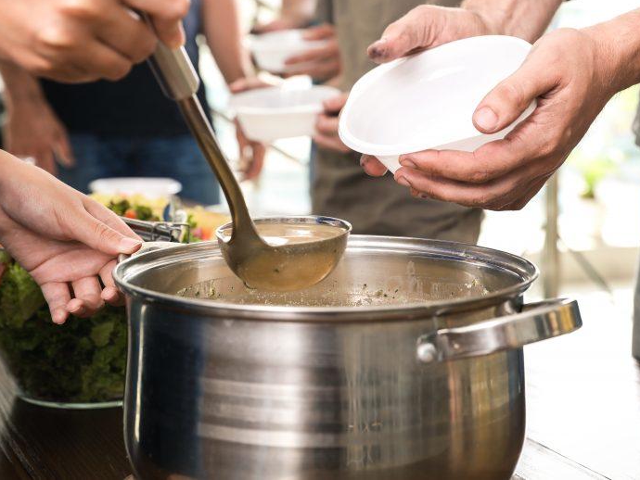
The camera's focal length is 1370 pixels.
Seen from the camera, of the pot rim and the glass salad bowl at pixel (x=31, y=326) the further one is the glass salad bowl.
Out of the ladle bowl at pixel (x=287, y=251) and the white plastic bowl at pixel (x=428, y=98), closest to the camera is the ladle bowl.
Relative to pixel (x=161, y=11), pixel (x=437, y=61) is further back by 32.0 centimetres.
The distance separating the glass salad bowl at pixel (x=31, y=326) and pixel (x=60, y=342) is roughly 2.6 centimetres.
